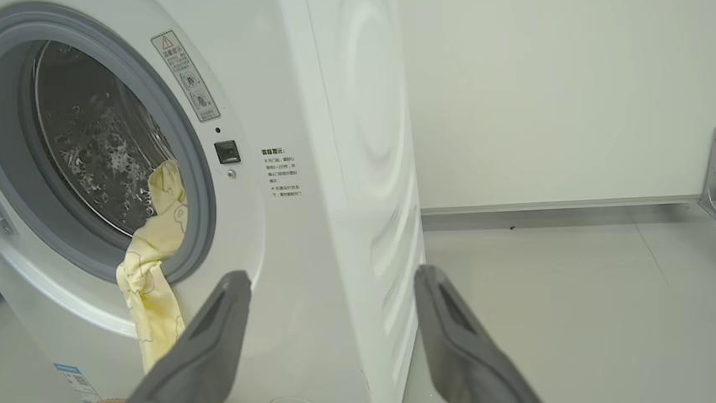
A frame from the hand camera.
**Question:** Does pixel x=33, y=58 lie farther from the camera than pixel x=147, y=161? Return a boolean.
**Answer:** false

**Question:** I'm trying to figure out how much farther back pixel x=542, y=295 is than pixel x=685, y=350. Any idea?
**Answer:** About 16.9 centimetres further away.

**Question:** Can you tell how far pixel x=460, y=32 is from the camera?
**Answer:** About 89.0 centimetres from the camera.

**Question:** What margin of depth does pixel x=546, y=151 have over pixel x=269, y=342?
**Answer:** by 47.8 centimetres

**Question:** I'm wondering how far pixel x=269, y=342 is from pixel x=33, y=58.
**Answer:** I get 44.7 centimetres.

